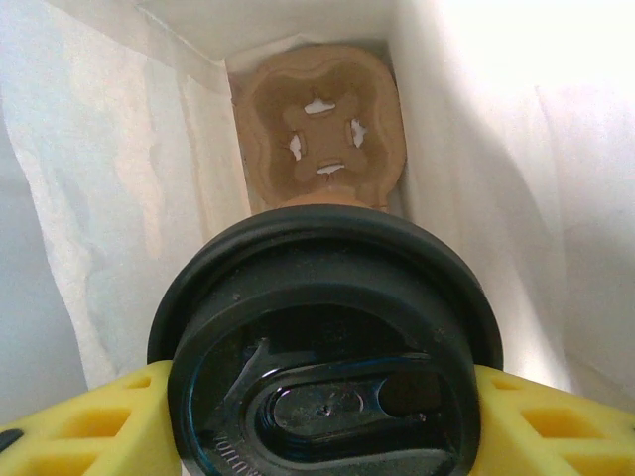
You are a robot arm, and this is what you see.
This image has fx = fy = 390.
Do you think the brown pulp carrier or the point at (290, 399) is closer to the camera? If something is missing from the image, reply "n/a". point at (290, 399)
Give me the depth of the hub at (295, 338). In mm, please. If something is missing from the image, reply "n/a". n/a
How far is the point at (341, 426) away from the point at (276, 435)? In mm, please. 15
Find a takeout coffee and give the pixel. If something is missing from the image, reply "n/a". (327, 337)
